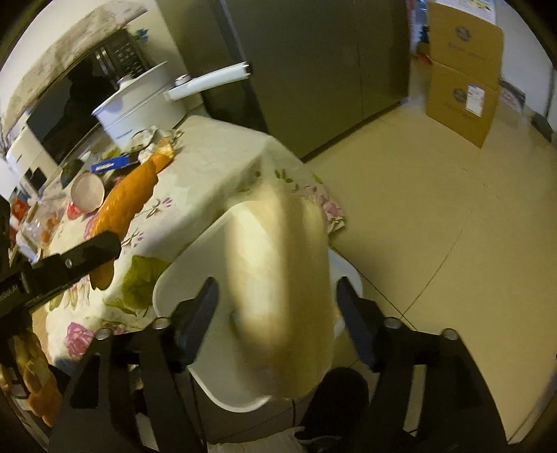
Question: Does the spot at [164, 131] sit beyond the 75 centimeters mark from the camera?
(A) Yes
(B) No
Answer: B

